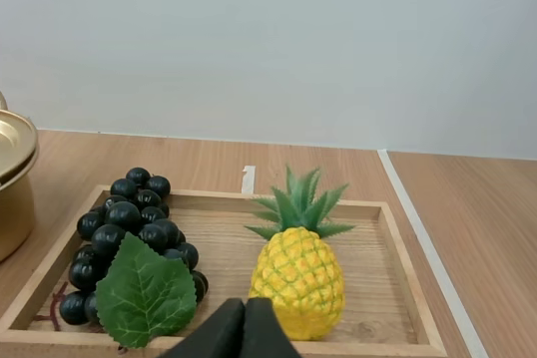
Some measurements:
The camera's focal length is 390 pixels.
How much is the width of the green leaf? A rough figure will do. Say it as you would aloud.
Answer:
Fifty-four millimetres
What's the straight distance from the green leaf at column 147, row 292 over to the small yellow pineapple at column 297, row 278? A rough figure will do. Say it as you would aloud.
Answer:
Eighty-five millimetres
